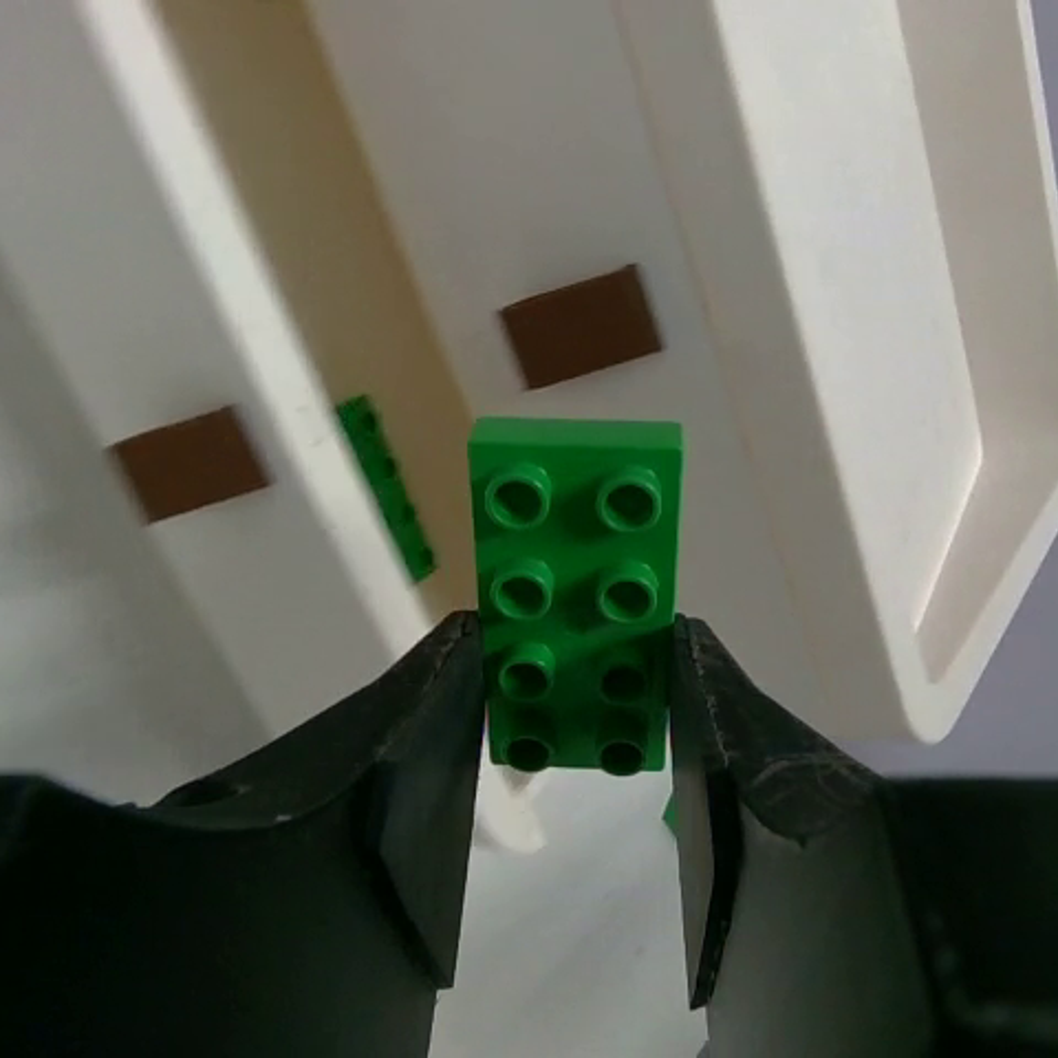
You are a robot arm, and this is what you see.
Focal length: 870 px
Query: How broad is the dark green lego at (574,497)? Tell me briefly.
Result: About 30 millimeters.
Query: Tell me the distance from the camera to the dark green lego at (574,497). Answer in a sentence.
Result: It's 128 millimeters away.
